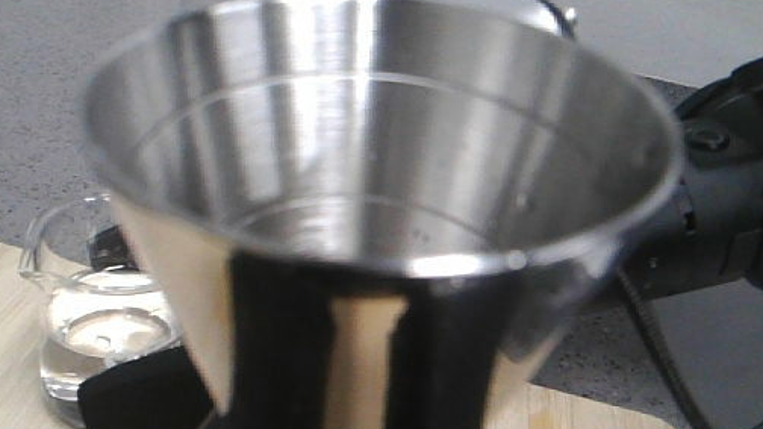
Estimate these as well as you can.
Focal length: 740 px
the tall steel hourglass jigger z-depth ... 115 mm
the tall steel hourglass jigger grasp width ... 51 mm
